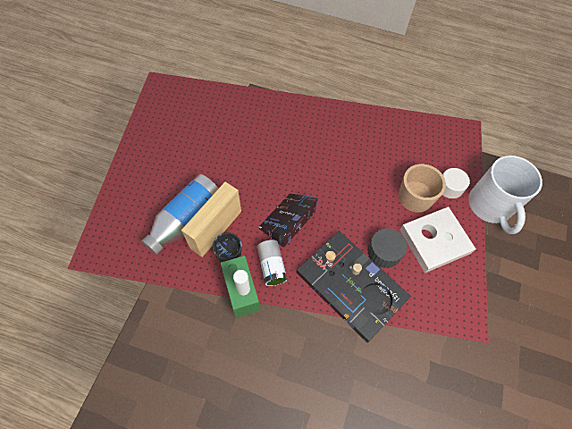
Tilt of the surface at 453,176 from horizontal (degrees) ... 0
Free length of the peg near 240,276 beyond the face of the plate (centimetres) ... 5
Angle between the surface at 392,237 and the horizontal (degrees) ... 0
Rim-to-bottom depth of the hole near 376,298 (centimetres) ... 1
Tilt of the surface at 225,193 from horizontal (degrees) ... 0
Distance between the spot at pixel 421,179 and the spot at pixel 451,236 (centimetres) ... 11
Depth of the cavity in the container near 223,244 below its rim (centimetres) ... 2
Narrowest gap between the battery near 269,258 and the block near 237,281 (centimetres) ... 2
